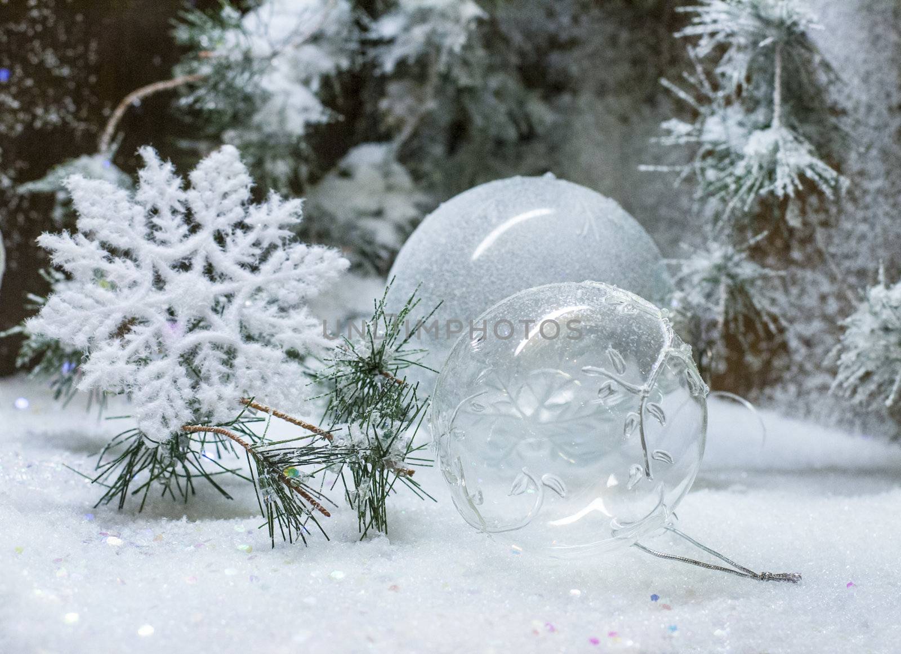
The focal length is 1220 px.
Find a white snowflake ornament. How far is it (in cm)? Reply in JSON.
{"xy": [187, 292], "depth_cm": 39.0}
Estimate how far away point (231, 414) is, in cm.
39.2
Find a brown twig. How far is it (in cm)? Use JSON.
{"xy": [320, 430], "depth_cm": 38.9}
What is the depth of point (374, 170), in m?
0.627
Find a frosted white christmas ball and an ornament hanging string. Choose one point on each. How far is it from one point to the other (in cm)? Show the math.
Frosted white christmas ball: at (517, 252), depth ≈ 44.4 cm
Ornament hanging string: at (723, 559), depth ≈ 37.6 cm
Difference across the image ≈ 11.5 cm
Depth difference = 44.4 − 37.6 = 6.8 cm
Distance = √(difference across the image² + depth difference²) = √(11.5² + 6.8²) = 13.4 cm
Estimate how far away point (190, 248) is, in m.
0.394
